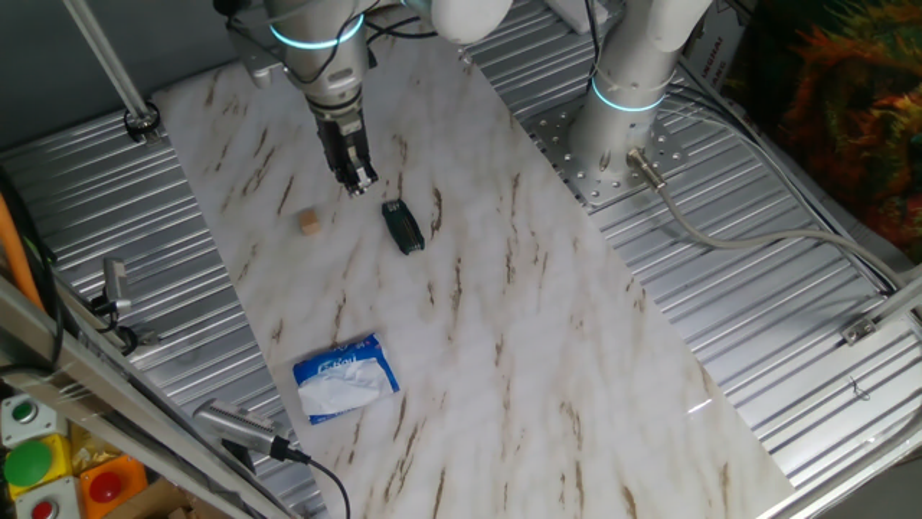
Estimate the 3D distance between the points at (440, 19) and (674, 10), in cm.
41.5
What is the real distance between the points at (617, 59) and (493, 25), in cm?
41.1
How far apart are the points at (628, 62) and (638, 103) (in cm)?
8.6
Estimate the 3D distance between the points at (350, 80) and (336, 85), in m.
0.018
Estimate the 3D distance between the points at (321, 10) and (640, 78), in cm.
55.5
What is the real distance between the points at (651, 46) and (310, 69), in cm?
51.6
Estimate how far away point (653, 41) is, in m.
0.958
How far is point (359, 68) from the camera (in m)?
0.755
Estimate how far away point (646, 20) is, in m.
0.931
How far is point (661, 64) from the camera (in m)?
1.005
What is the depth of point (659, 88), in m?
1.059
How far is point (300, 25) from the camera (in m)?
0.674
